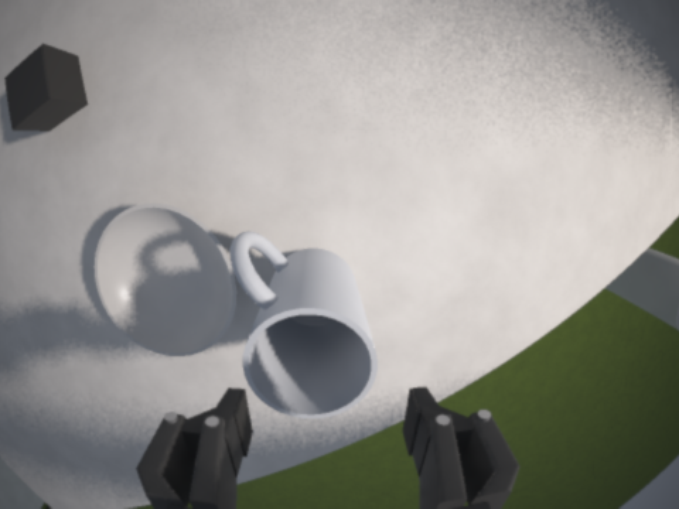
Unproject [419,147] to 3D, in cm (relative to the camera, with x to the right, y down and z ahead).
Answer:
(5.9, -7.8, 23.7)

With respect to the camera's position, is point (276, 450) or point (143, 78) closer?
point (143, 78)

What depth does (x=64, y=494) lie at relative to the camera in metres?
0.341

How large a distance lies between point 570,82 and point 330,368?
1.004 ft

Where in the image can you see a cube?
(44, 89)

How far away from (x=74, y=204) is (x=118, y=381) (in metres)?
0.179

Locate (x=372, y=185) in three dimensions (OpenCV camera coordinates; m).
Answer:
(0.024, -0.050, 0.242)

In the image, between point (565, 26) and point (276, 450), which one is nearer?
point (565, 26)

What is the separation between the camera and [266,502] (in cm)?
153.8

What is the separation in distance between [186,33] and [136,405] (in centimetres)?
35.0

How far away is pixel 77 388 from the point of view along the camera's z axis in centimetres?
27.9

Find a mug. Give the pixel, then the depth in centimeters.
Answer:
(306,345), 23.3 centimeters

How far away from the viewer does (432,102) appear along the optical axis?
22.8 centimetres

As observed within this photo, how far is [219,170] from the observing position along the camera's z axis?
23.3cm

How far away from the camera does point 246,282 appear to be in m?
0.159

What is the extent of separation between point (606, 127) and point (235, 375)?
413 mm

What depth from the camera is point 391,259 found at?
25.8 centimetres

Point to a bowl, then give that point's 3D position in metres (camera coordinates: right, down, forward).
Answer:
(164, 280), at (-0.140, 0.021, 0.248)

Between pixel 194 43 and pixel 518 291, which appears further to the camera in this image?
pixel 518 291

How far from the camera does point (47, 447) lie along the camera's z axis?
30.8 cm
